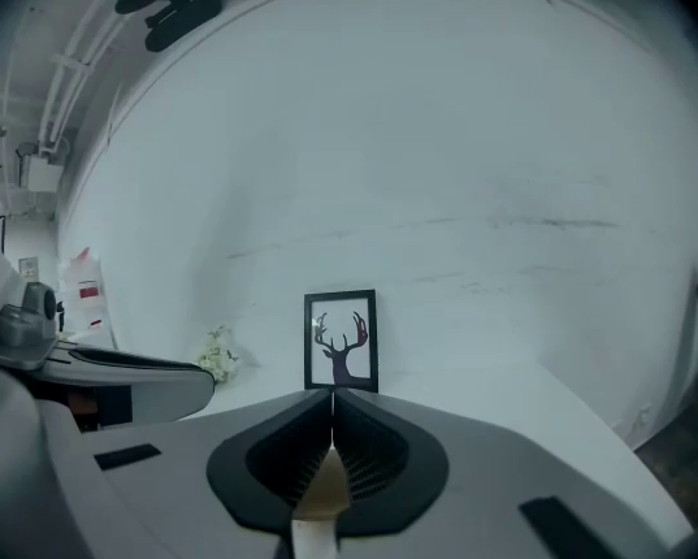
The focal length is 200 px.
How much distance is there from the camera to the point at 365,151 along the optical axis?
1.266ft

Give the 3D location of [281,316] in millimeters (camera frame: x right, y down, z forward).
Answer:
(-160, 88, 444)

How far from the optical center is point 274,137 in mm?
414

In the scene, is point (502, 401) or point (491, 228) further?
point (491, 228)

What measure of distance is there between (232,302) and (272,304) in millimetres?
125

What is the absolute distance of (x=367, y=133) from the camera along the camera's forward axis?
0.381m

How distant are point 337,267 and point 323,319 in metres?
0.114

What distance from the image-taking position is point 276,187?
425 mm

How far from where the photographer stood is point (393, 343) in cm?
40.4

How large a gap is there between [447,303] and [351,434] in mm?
362

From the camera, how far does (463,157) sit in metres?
0.353

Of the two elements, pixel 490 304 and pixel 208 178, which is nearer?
pixel 490 304

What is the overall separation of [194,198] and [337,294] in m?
0.514

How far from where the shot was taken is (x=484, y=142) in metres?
0.340

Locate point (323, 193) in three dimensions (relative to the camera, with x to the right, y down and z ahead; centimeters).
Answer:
(-5.5, -18.9, 40.9)

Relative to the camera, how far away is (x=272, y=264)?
0.440 meters

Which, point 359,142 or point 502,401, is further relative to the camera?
point 359,142
